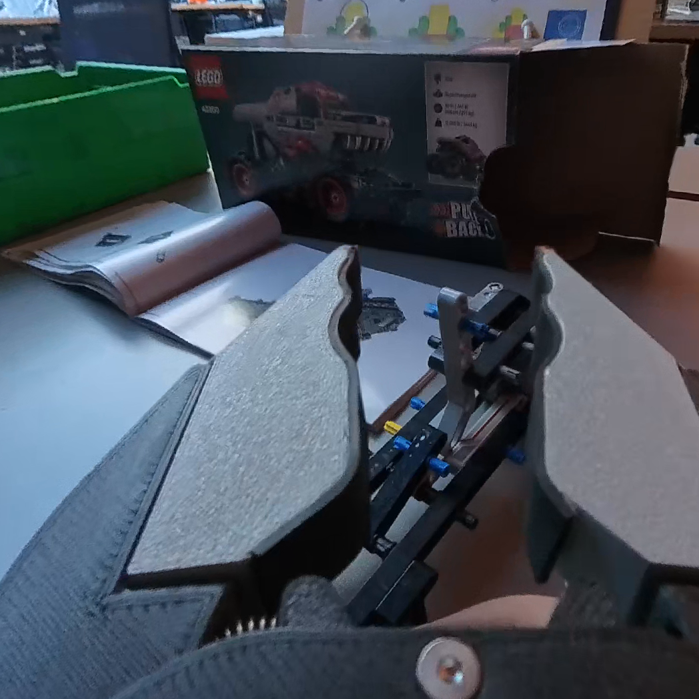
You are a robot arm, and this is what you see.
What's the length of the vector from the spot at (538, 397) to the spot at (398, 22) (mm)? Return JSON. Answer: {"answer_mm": 483}
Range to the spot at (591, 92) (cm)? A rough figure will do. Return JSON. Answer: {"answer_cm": 30}
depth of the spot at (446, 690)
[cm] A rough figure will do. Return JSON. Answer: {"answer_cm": 5}
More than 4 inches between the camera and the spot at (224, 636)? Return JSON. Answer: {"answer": false}
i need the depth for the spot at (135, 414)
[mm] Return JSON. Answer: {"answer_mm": 297}
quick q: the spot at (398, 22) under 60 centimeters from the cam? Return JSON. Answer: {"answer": true}
